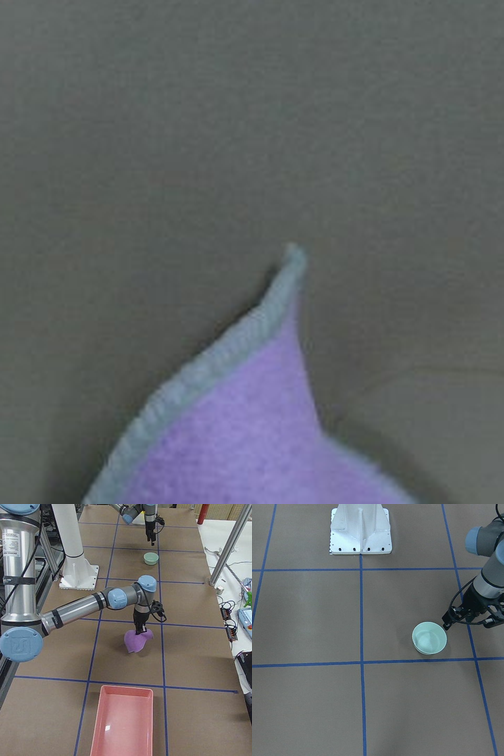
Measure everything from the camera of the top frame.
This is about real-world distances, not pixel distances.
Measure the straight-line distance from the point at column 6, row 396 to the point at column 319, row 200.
around 8.1cm
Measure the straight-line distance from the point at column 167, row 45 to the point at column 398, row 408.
around 9.5cm
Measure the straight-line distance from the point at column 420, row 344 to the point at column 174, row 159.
around 6.8cm
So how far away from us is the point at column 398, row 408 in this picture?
around 21.7cm
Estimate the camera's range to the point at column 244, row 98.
around 21.1cm
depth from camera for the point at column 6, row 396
around 20.8cm
